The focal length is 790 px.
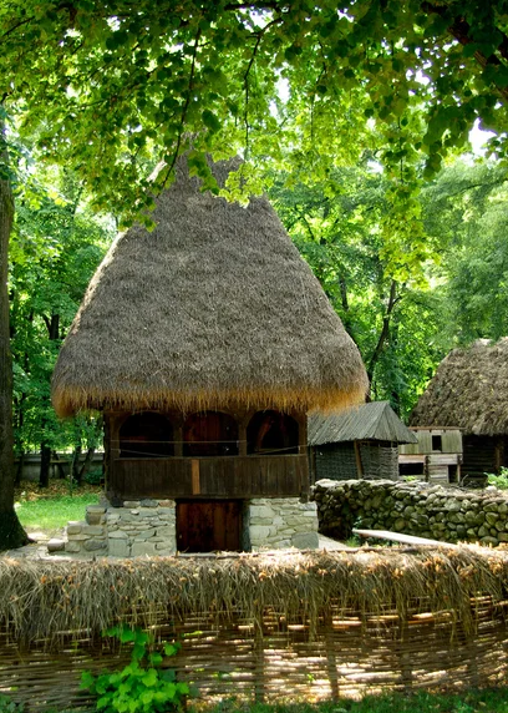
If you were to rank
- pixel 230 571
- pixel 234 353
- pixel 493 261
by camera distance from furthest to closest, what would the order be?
pixel 493 261
pixel 234 353
pixel 230 571

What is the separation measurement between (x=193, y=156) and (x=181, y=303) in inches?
274

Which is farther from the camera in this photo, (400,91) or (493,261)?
(493,261)

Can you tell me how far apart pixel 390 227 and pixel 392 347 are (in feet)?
82.4

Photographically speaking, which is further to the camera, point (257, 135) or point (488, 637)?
point (257, 135)

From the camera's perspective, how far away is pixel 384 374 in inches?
1210

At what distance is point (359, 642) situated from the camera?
19.1 ft

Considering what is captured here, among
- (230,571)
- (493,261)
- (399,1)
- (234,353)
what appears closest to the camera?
(399,1)

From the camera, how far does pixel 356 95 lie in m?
7.49

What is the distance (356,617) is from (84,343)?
7647 millimetres

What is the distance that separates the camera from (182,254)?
13.3 meters

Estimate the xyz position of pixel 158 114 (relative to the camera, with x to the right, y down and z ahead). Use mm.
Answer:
(-705, -1792, 5807)

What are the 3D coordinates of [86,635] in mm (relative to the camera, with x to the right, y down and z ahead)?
(-1170, 1943, 5508)

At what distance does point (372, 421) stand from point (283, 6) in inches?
632

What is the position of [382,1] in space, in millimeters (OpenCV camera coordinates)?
(727, -1999, 4423)

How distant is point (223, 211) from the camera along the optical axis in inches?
550

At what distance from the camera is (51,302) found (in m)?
25.6

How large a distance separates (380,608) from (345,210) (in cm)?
2288

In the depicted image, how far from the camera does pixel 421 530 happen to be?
44.2 feet

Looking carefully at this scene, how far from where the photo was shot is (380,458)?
21.3 meters

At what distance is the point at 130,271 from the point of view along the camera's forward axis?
13060mm

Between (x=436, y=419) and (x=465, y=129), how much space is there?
2250 centimetres

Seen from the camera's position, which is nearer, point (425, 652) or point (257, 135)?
point (425, 652)
